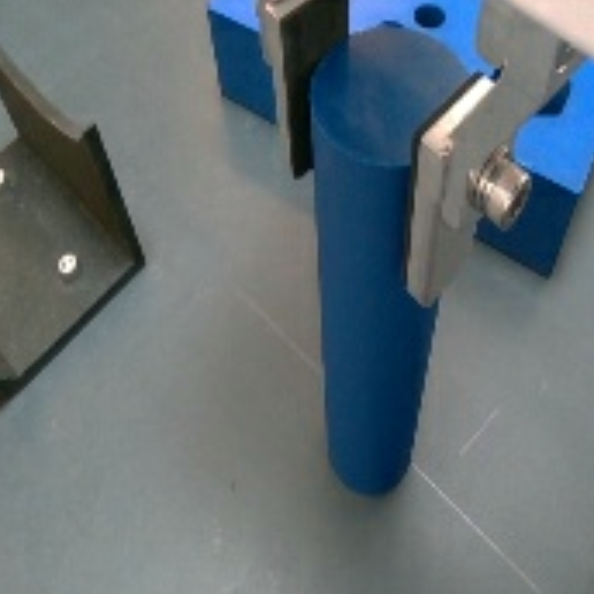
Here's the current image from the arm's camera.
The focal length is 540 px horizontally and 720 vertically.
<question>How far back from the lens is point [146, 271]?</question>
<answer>0.306 m</answer>
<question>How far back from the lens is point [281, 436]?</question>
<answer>0.255 m</answer>
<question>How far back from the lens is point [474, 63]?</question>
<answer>0.294 m</answer>
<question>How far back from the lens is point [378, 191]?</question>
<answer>0.127 m</answer>
